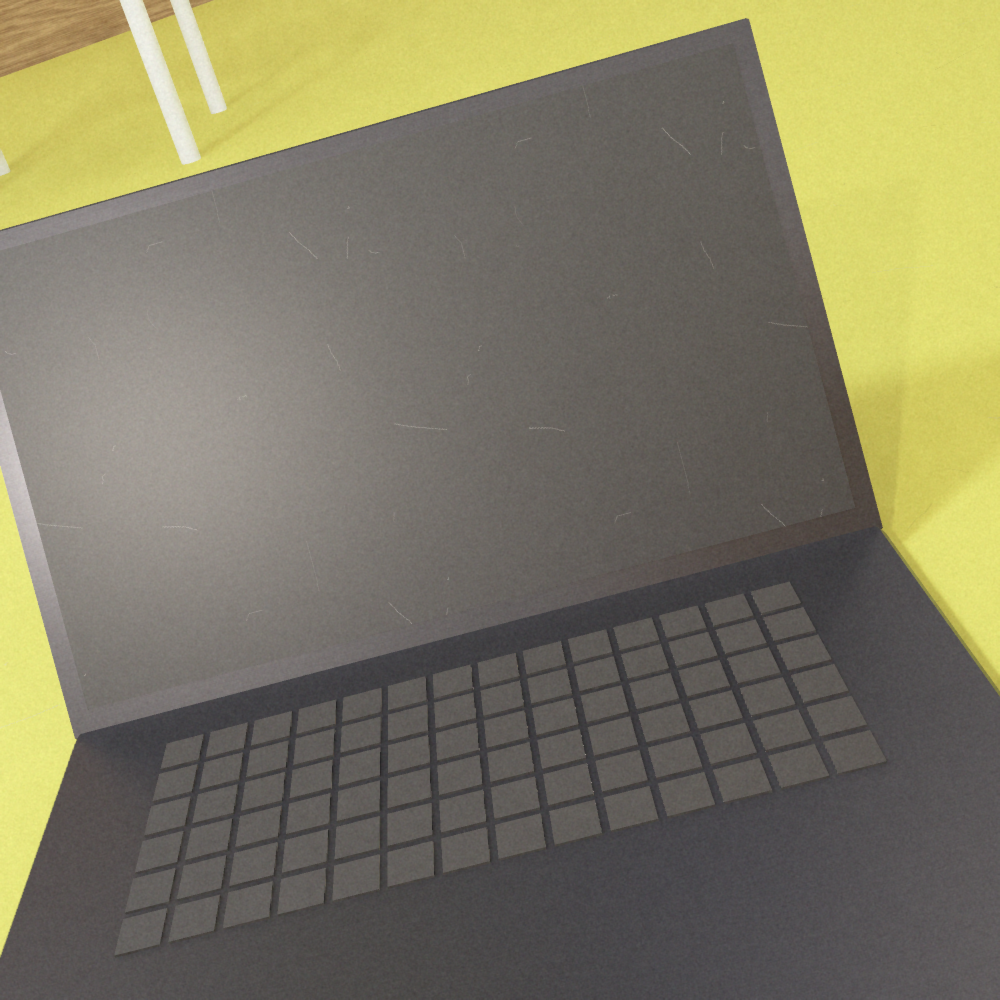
**How far from the camera would you say the laptop at column 482, row 577 is? Give it in cm.**
52.7

**Need depth of point column 366, row 277 from the camera. Give it in cm.**
52.6

**What distance separates point column 11, row 63 from the camera? Give it in cm.**
383.0

**What's the range from the camera to point column 855, row 365? Give it in cm.**
67.8

**Say the depth of point column 417, row 389. Give it in cm.**
52.6

**If I drew a straight line from point column 11, row 63 to the laptop at column 482, row 577, how long would it be? Give it in cm.**
388.0

